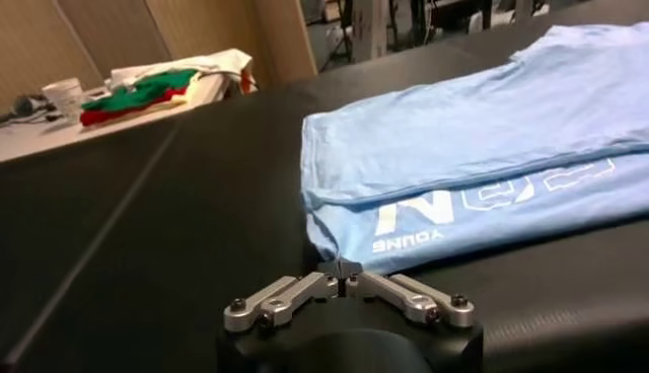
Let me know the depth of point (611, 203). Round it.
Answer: Depth: 23 cm.
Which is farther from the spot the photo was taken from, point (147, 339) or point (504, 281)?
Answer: Point (147, 339), I'd say.
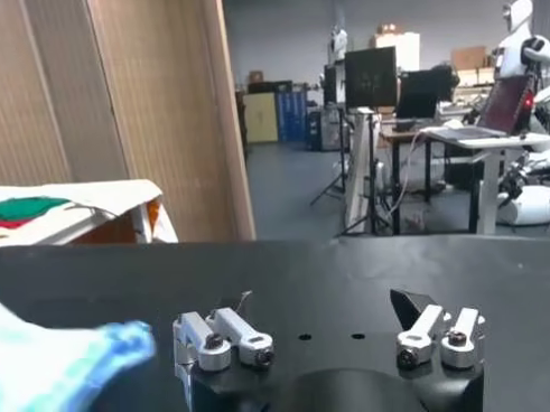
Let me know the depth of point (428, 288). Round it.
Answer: Depth: 45 cm.
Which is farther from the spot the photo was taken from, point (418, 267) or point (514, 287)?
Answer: Point (418, 267), I'd say.
